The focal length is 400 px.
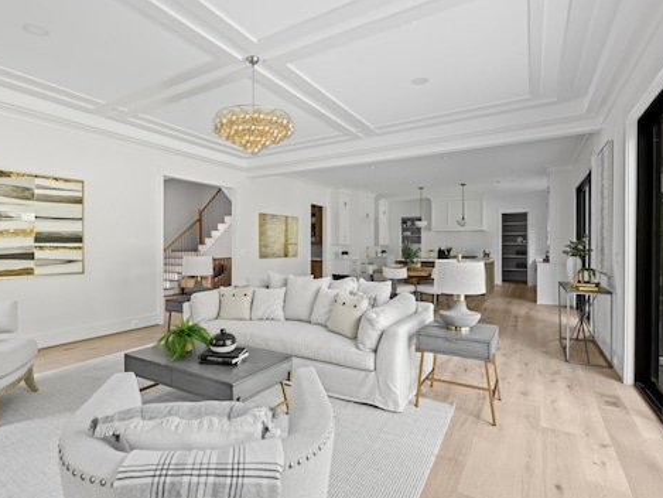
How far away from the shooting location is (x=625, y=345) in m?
3.70

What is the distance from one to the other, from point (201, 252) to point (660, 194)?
26.2 ft

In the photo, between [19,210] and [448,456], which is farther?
[19,210]

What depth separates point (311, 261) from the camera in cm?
965

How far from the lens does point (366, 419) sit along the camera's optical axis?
2.83m

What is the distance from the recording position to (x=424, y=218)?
41.2 feet

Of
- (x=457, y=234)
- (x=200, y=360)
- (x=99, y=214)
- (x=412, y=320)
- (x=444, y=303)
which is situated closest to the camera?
(x=200, y=360)

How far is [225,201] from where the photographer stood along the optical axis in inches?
368

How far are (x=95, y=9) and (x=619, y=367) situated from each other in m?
5.11

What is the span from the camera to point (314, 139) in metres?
5.88

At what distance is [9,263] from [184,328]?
2746mm

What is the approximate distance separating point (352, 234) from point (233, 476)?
965cm

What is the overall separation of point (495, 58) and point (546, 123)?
1650 millimetres

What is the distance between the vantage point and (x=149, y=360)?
270cm

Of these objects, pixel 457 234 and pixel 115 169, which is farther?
pixel 457 234

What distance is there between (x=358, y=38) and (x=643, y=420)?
3.37 meters

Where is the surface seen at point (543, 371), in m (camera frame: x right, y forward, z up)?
(1.99, 4.02, -1.16)

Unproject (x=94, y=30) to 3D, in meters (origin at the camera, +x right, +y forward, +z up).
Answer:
(-1.77, 2.81, 1.62)

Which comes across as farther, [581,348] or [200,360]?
[581,348]

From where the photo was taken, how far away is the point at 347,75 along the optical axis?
3.74 meters

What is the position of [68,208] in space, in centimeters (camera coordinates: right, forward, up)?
(-316, 453, 48)

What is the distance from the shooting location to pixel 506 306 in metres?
7.91

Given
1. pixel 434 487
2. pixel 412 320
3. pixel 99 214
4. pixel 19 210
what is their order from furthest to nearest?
pixel 99 214
pixel 19 210
pixel 412 320
pixel 434 487
